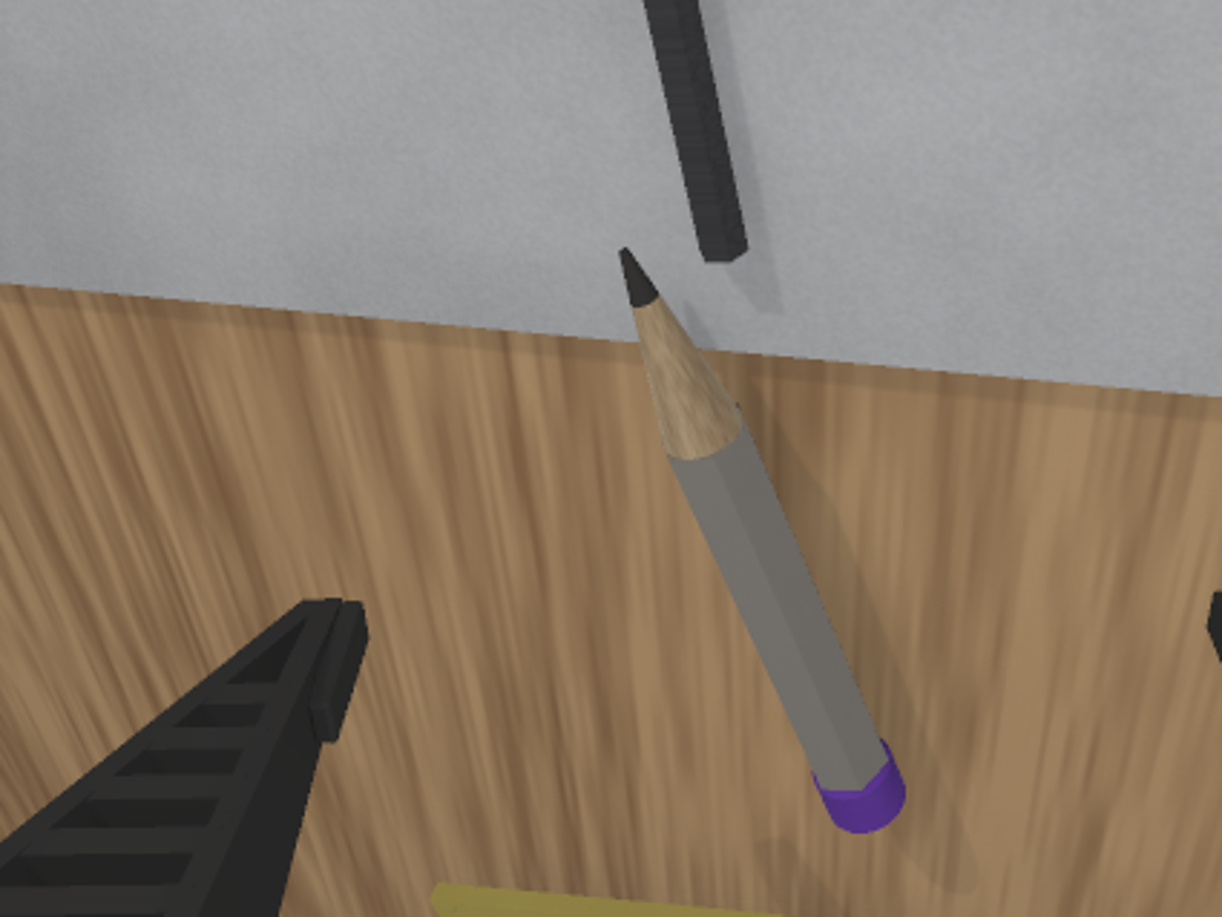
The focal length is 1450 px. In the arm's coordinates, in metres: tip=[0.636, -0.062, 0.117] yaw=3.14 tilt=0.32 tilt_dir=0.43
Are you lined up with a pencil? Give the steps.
Pencil: pixel (763, 567)
Where the gripper would land: (844, 450)
Offset right in the image ≈ -0.006 m
Offset up in the image ≈ -0.008 m
Image right, in the arm's axes = (cos(yaw), sin(yaw)) = (cos(3.14), sin(3.14)) = (-1.000, 0.002)
Image up, in the arm's axes = (-sin(yaw), cos(yaw)) = (-0.002, -1.000)
Move = offset right × image right + offset up × image up = -0.006 × (-1.000, 0.002) + (-0.008) × (-0.002, -1.000) = (0.006, 0.008) m
Target = tip + move = (0.636, -0.062) + (0.006, 0.008) = (0.642, -0.054) m
Distance to move = √(0.006² + 0.008²) = 0.010 m
Lined up (within 0.02 m)? 0.010 < 0.02, so yes
